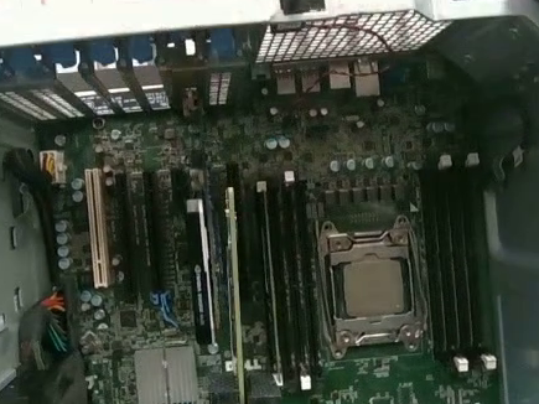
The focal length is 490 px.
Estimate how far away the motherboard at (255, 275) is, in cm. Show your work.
True size ≈ 30.7 cm
Edges: (75, 292), (484, 255)
Size in the image = √((484 - 75)² + (292 - 255)²) = 411 px
Depth = focal length × true size / size in the image = 490 × 30.7 / 411 = 36.6 cm
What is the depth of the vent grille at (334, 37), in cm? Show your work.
True size ≈ 11.1 cm
Edges: (261, 44), (445, 28)
Size in the image = √((445 - 261)² + (44 - 28)²) = 185 px
Depth = focal length × true size / size in the image = 490 × 11.1 / 185 = 29.4 cm
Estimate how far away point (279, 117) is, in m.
0.37
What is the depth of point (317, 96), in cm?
36.4
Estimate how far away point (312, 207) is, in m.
0.37
